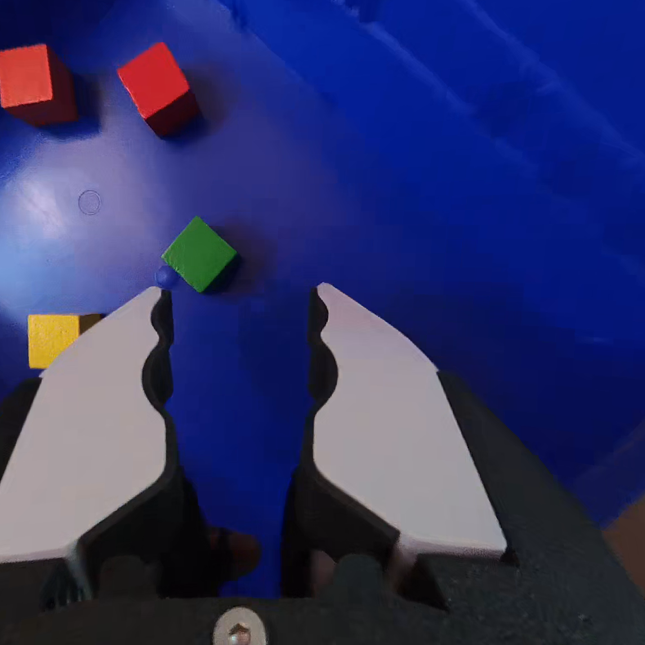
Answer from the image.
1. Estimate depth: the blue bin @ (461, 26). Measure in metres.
about 0.111 m
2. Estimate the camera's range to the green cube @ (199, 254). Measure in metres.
about 0.155 m
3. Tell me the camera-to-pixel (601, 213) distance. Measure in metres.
about 0.131 m
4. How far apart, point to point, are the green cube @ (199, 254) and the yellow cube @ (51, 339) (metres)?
about 0.064 m
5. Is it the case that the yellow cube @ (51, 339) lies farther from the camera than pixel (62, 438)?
yes
